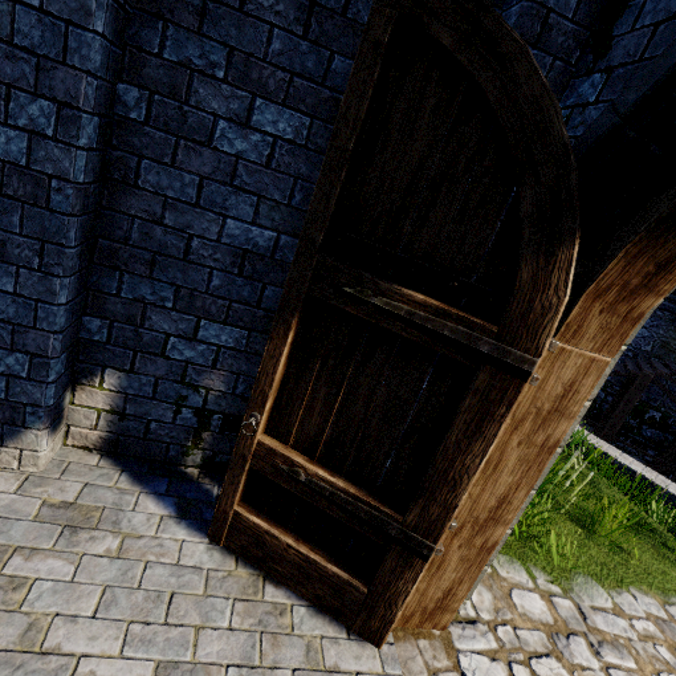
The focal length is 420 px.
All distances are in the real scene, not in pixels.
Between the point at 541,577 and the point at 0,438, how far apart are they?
4450mm

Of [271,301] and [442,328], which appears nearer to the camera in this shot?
[442,328]

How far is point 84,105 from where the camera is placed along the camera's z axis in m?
2.17

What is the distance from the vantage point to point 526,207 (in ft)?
6.10

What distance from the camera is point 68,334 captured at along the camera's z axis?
2.78 metres

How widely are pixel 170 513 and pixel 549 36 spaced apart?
390 cm

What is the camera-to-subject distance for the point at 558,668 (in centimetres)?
308

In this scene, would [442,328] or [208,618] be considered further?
[208,618]

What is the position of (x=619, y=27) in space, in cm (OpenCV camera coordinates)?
(148, -164, 221)

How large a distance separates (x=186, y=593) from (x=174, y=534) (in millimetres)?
434

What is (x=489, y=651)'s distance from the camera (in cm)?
301

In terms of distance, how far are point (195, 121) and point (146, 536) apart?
2704 millimetres

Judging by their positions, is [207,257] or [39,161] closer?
[39,161]

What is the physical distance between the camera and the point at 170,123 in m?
2.52

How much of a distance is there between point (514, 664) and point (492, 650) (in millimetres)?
158

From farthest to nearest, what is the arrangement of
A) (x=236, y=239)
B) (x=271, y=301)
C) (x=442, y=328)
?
(x=271, y=301), (x=236, y=239), (x=442, y=328)

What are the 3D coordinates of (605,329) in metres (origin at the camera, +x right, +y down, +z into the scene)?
(1.36, -0.05, 2.19)

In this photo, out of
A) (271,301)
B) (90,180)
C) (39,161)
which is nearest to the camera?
(39,161)

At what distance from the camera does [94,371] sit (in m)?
3.07

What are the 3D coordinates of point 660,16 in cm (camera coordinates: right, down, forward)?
(151, -151, 198)

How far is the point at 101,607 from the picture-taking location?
7.81 ft

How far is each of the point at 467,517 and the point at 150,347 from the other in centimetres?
242

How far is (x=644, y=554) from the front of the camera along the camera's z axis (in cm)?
482
